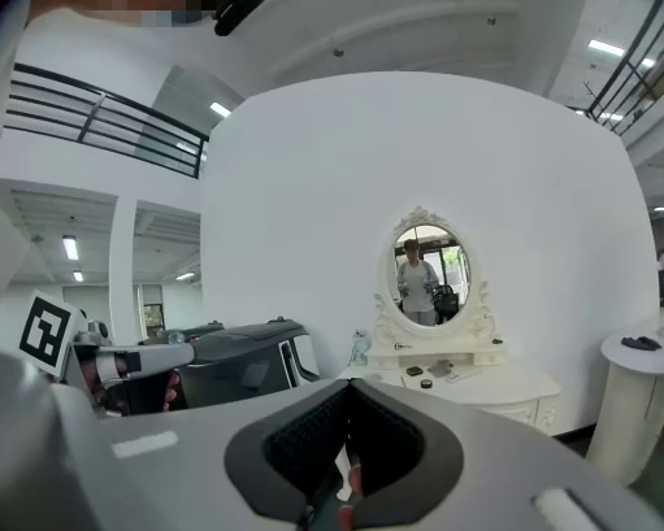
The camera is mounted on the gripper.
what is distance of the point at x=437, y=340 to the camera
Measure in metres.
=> Maybe 0.933 metres.
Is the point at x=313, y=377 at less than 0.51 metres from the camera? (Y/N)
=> N
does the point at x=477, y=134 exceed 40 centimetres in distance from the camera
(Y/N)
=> Y
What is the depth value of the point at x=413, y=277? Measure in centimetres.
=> The point at x=413, y=277 sits about 107.1 centimetres away.
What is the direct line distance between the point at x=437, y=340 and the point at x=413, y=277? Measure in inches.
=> It's about 15.2 inches.
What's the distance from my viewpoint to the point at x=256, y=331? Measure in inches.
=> About 34.9 inches from the camera.
